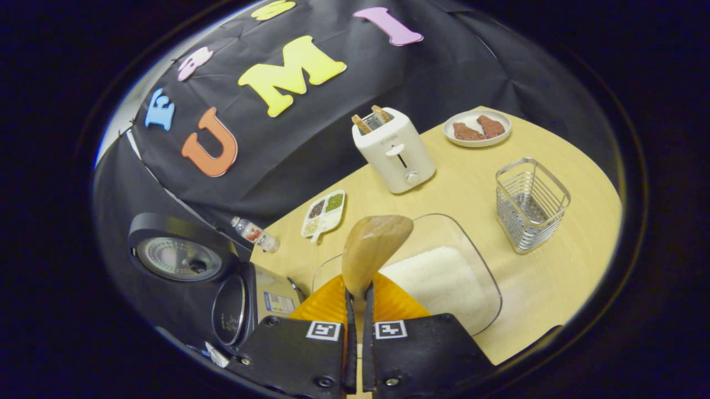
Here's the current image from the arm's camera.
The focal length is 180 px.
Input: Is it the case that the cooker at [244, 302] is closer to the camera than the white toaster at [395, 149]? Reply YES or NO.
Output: YES
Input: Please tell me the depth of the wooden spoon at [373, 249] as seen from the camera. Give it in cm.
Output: The depth is 8.8 cm.
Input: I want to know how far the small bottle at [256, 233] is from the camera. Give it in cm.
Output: Roughly 48.0 cm from the viewpoint.
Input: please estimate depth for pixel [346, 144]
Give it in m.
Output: Around 0.651 m.
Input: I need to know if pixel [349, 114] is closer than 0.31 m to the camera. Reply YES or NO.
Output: NO
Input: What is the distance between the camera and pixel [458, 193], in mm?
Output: Depth: 307 mm.
